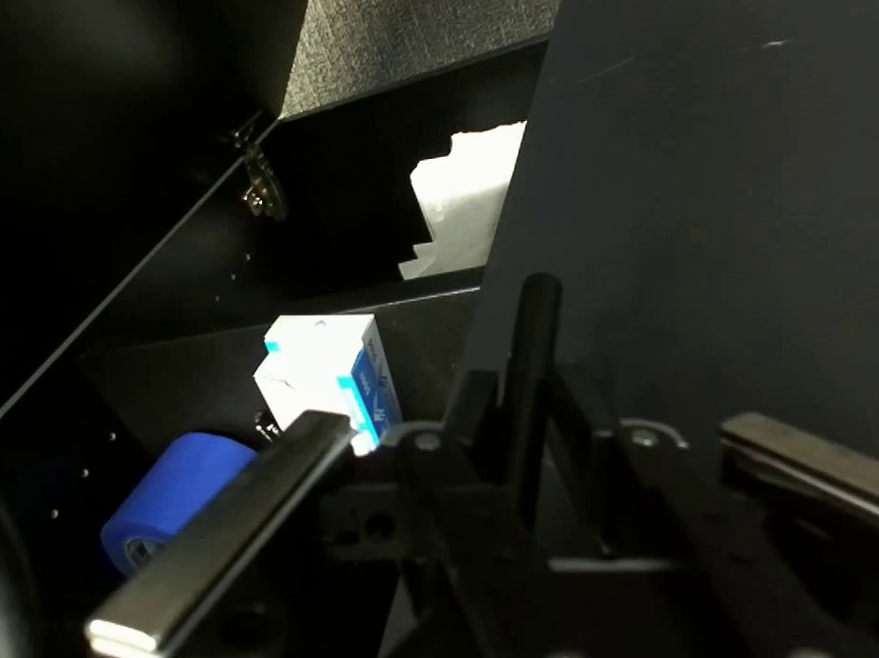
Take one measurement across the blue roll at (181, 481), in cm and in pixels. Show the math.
Real span ≈ 10.0 cm
Opposite edges: (108, 555), (225, 438)
Span in pixels = √((225 − 108)² + (555 − 438)²) = 165 px
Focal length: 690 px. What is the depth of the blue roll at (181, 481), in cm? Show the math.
Distance = focal length × real span / span in pixels = 690 × 10.0 / 165 = 41.8 cm
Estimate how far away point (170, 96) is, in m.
0.52
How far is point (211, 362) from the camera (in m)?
0.42
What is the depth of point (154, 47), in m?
0.47
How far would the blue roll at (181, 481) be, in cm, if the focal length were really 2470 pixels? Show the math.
Distance = focal length × real span / span in pixels = 2470 × 10.0 / 165 = 149.7 cm
